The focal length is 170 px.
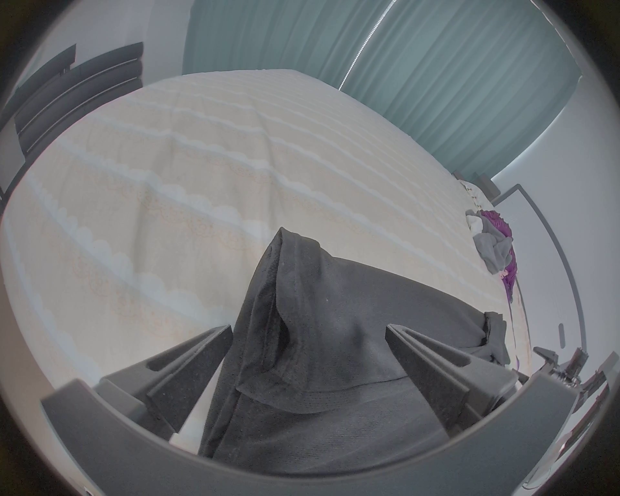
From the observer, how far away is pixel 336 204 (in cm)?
19.6

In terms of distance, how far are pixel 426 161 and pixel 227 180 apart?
2.949 feet

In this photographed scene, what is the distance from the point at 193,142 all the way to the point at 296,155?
134mm

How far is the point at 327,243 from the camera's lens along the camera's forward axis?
0.533 feet

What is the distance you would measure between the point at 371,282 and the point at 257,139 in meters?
0.226

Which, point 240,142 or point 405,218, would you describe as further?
point 405,218

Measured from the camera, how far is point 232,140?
179 mm

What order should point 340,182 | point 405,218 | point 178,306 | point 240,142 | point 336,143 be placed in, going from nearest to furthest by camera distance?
point 178,306
point 240,142
point 340,182
point 405,218
point 336,143

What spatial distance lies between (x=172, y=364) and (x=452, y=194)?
91.1cm

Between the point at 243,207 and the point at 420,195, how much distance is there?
0.398m

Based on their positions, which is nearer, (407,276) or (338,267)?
(338,267)

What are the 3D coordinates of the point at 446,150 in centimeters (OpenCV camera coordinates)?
(124.8, -89.1, 111.1)

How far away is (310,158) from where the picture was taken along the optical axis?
8.79 inches

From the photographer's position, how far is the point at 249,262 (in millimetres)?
123

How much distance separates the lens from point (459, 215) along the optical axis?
18.48 inches

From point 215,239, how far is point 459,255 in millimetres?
451

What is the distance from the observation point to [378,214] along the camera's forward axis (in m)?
0.224

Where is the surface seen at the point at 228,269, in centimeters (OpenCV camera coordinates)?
(-5.9, 1.5, 11.5)

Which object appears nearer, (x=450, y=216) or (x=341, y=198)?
(x=341, y=198)

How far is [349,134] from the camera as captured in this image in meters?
0.345

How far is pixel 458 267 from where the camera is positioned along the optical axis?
10.74 inches

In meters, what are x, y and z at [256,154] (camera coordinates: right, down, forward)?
(-0.064, -0.113, 0.180)

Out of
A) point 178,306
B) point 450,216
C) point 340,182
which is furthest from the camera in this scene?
point 450,216
